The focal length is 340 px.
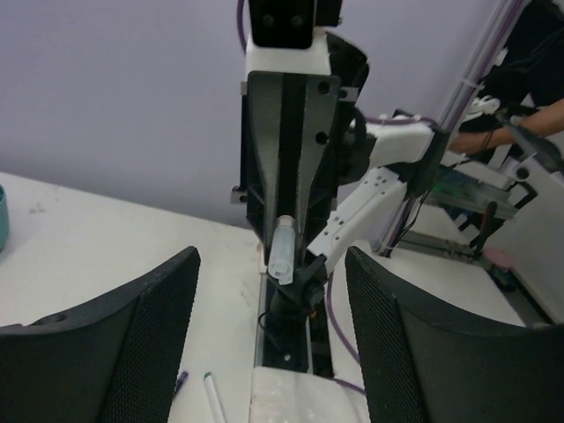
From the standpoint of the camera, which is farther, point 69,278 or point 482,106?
point 482,106

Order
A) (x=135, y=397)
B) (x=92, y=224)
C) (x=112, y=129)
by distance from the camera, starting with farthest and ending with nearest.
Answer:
(x=112, y=129)
(x=92, y=224)
(x=135, y=397)

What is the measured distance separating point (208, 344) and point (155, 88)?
49.7cm

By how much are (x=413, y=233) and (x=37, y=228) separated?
905 mm

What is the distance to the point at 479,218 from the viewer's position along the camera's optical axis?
1680 millimetres

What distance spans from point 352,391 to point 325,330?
11.1 cm

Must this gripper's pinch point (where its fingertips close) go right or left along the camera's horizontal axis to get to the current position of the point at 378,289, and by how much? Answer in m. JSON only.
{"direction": "right", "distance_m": 0.034}

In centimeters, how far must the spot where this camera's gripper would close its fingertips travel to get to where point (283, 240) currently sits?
3.0

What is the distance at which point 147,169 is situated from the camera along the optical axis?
0.765m

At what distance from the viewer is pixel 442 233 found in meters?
1.063

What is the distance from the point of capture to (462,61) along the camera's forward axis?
0.653m

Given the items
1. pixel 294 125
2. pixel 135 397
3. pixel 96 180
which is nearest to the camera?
pixel 135 397

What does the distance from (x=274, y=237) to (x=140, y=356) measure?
0.098 meters

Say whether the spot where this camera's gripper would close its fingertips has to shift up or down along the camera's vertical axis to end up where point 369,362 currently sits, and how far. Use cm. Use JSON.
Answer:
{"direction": "down", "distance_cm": 2.3}

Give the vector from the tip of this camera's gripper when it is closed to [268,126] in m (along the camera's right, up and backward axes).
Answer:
(-0.004, 0.078, -0.063)

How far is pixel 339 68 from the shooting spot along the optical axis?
11.42 inches

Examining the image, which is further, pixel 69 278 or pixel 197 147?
pixel 197 147

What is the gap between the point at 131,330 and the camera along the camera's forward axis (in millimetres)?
84

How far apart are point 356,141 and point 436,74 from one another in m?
0.430

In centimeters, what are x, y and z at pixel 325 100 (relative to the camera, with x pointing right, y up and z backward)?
(2.4, 7.0, -21.2)

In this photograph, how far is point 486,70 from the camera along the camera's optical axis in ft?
2.050

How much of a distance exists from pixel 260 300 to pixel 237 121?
36.6cm

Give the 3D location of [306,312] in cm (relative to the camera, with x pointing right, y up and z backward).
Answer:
(2.9, -15.3, -53.4)

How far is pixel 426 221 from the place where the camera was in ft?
3.600

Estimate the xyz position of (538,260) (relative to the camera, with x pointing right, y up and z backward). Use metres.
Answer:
(1.878, -0.347, -2.545)

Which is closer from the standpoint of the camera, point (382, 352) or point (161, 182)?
point (382, 352)

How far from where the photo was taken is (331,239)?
1.677 feet
